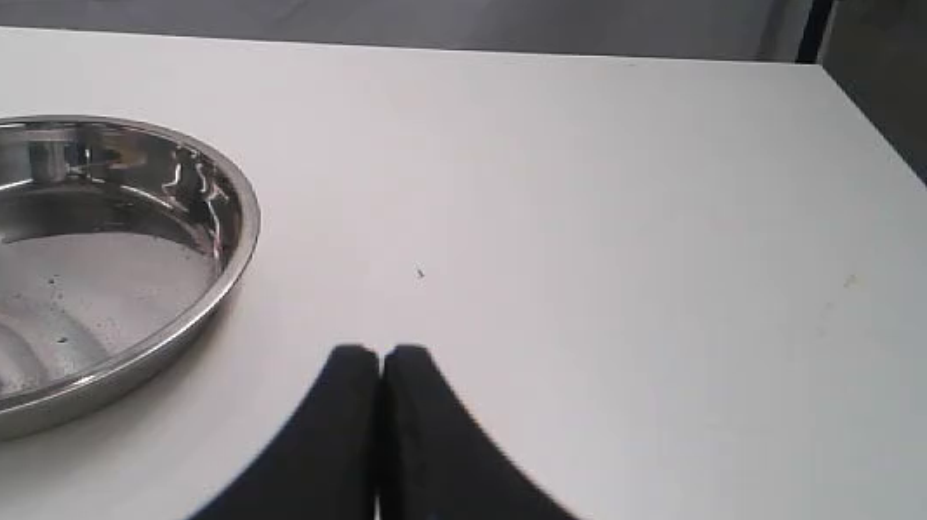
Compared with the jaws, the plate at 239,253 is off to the left.
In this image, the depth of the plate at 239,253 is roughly 379 mm.
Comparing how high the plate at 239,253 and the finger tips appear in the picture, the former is higher.
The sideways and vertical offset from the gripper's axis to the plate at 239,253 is 56 mm left and 76 mm down.
